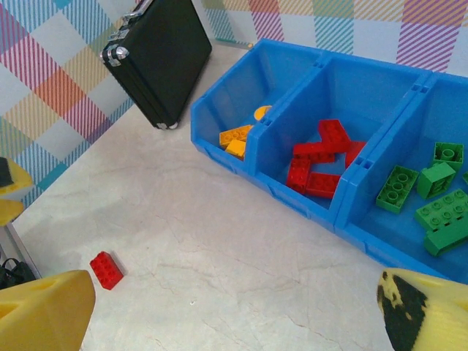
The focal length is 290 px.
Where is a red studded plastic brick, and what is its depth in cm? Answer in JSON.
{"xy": [107, 273], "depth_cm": 48.7}
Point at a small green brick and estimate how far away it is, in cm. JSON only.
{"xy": [393, 194], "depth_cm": 39.5}
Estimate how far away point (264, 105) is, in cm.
61.2
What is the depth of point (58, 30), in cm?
66.0
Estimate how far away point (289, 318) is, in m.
0.374
